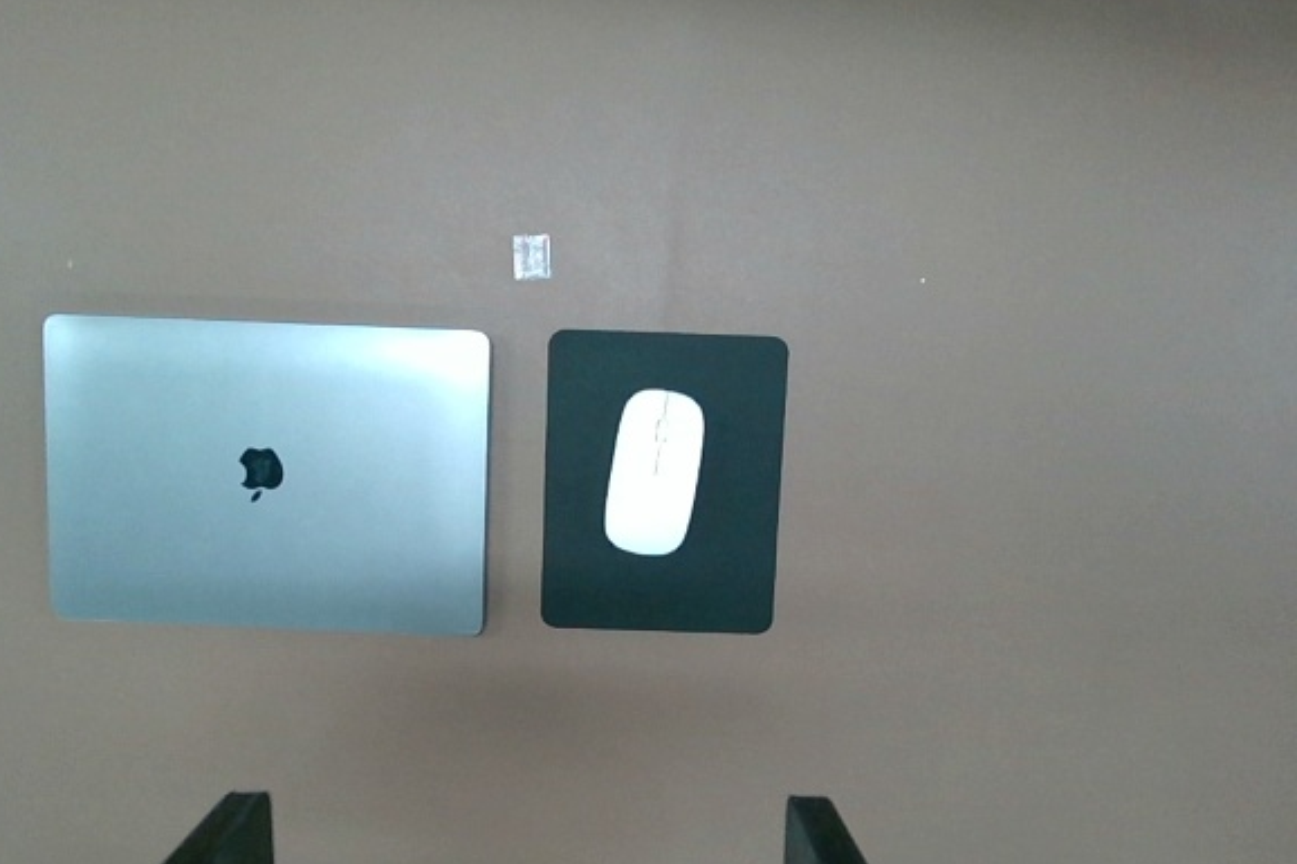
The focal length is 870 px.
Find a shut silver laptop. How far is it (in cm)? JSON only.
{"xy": [265, 470], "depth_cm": 59.5}
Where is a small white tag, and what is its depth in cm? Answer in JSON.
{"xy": [528, 259], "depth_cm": 58.8}
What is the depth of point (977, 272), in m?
0.59
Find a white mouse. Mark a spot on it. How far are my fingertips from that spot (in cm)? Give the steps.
Where the fingertips would meet: pixel (531, 816), depth: about 16.4 cm
White mouse: pixel (656, 470), depth: about 60.3 cm
Forward = object depth - fingertip depth = 60.3 - 16.4 = 43.9 cm
Right of the fingertips: about 5.9 cm
Down from the fingertips: about -7.4 cm
Total distance = sqrt(forward^2 + right^2 + down^2) = sqrt(43.9^2 + 5.9^2 + (-7.4)^2) = 44.9 cm
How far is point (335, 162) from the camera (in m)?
0.58
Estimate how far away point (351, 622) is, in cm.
60.8
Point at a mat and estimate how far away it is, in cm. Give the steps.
Position in the image: (580, 580)
Edges: (659, 629), (669, 333)
Size in pixels = sqrt((669 - 659)^2 + (629 - 333)^2) = 296 px
Actual size: about 20.7 cm
Distance from the camera = focal length * actual size / size in pixels = 870 * 20.7 / 296 = 60.8 cm
